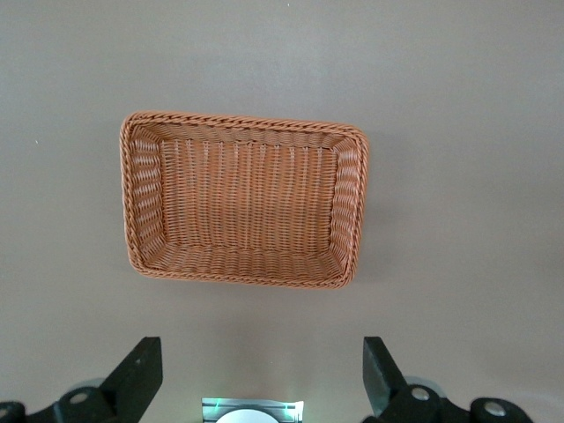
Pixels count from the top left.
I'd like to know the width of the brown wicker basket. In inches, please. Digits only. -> 10
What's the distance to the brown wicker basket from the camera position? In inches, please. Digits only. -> 22
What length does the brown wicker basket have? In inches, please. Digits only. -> 13
